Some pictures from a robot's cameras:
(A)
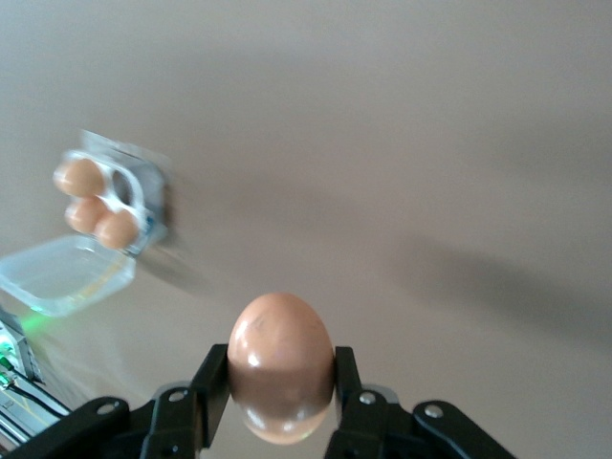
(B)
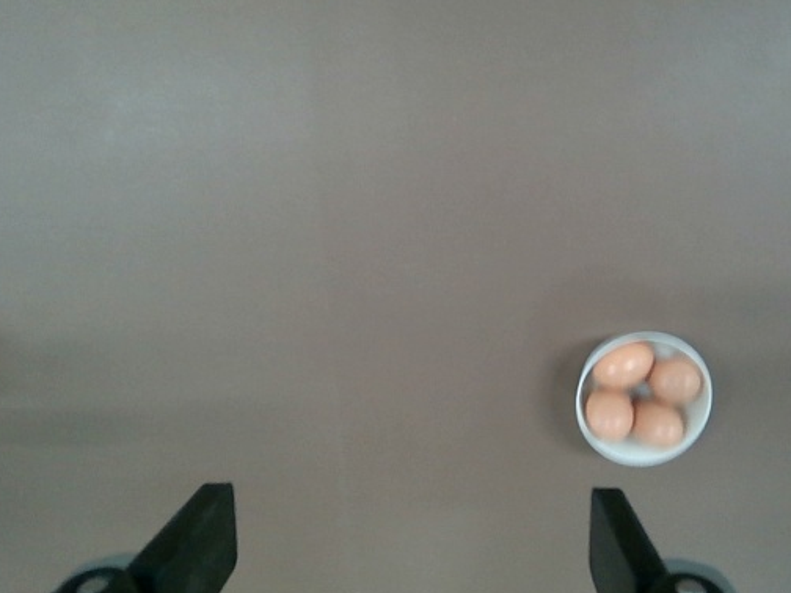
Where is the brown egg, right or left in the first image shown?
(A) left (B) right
A
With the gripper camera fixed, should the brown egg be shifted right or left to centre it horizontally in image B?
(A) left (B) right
A
